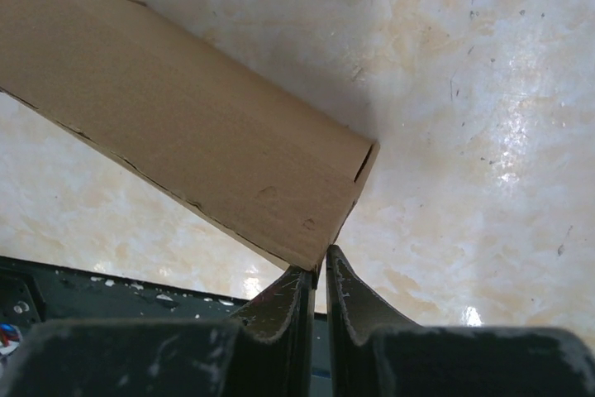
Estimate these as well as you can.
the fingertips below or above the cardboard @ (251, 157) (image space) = Below.
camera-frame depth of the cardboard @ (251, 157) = 13 centimetres.
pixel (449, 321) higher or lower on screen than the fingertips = Lower.
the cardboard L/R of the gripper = Left.
